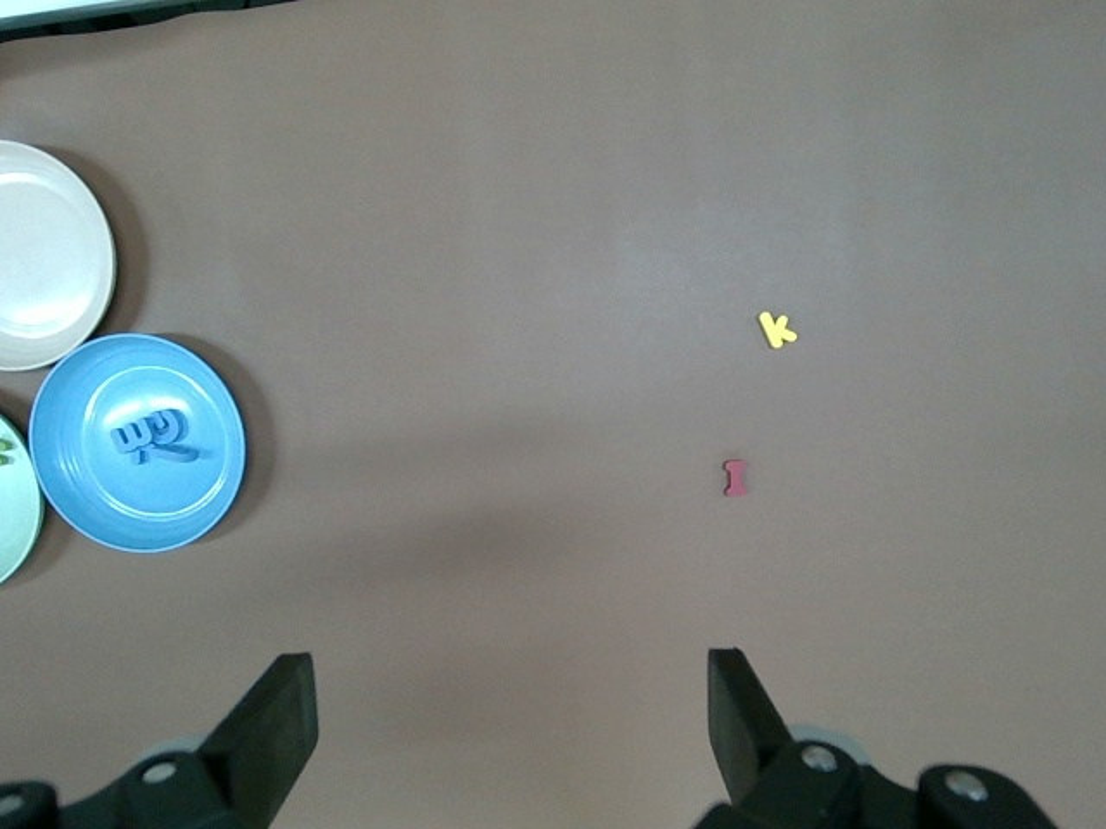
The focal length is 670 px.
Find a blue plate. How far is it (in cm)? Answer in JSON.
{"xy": [135, 423], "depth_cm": 61.1}
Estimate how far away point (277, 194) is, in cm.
59.0
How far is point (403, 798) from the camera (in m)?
0.644
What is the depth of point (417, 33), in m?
0.570
